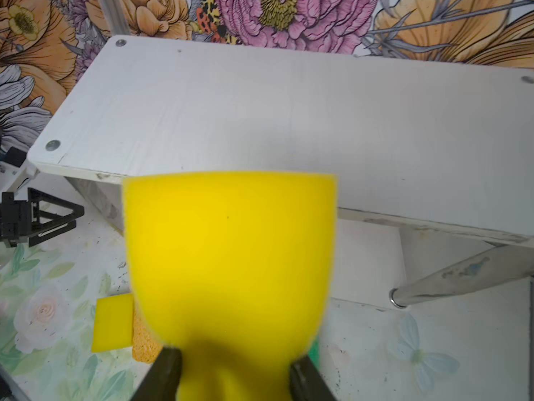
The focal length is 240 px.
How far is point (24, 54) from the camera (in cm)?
57.5
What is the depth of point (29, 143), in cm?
66.3
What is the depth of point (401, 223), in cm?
18.9
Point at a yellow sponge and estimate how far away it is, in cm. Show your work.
Pixel: (114, 308)
Edge pixels: (94, 322), (132, 324)
Span in pixels = √((132 - 94)² + (324 - 322)²) = 38 px
True span ≈ 7.1 cm
Depth = focal length · true span / span in pixels = 240 · 7.1 / 38 = 44.8 cm
